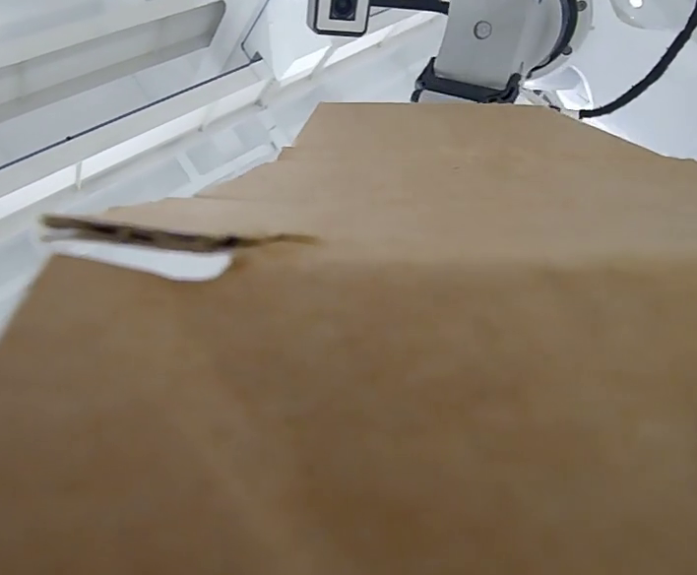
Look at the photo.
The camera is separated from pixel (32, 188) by 112.9 in.
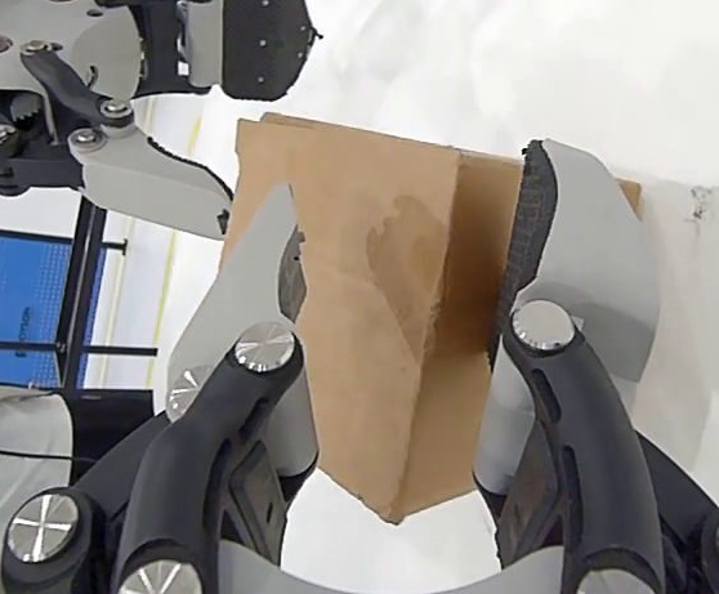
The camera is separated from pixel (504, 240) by 5.2 in.
